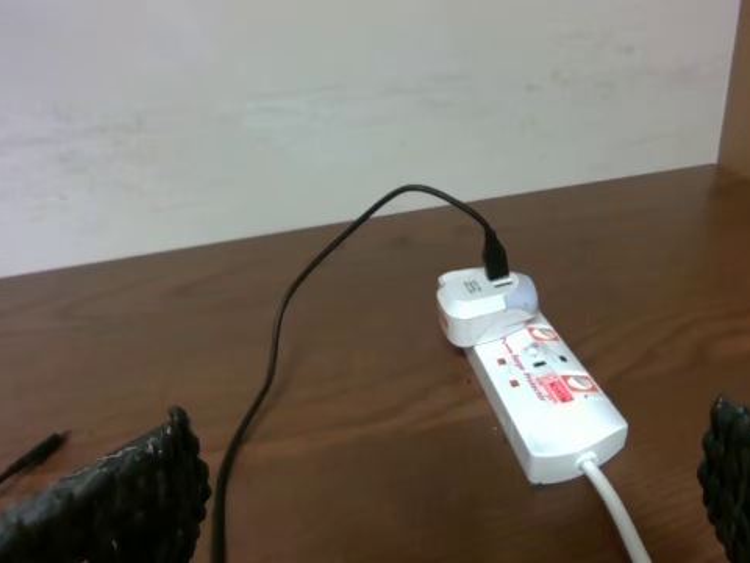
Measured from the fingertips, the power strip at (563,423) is 8.2 inches away.
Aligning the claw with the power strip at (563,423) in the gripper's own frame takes 2.6 inches to the right and 4.8 inches down.
